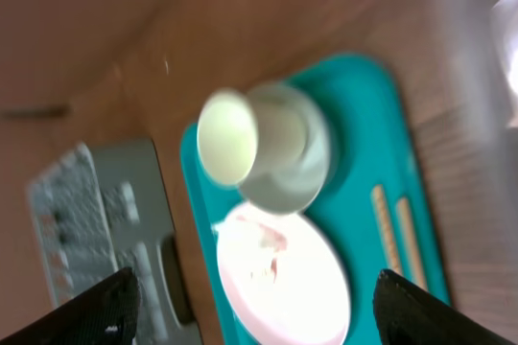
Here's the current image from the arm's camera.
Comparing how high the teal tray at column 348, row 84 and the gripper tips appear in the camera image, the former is higher.
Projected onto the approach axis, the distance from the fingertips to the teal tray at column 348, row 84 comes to 20.8 cm.
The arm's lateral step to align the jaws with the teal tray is 8.1 cm to the right.
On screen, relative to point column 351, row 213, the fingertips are lower.
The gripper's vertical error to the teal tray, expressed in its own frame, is 2.7 cm up.
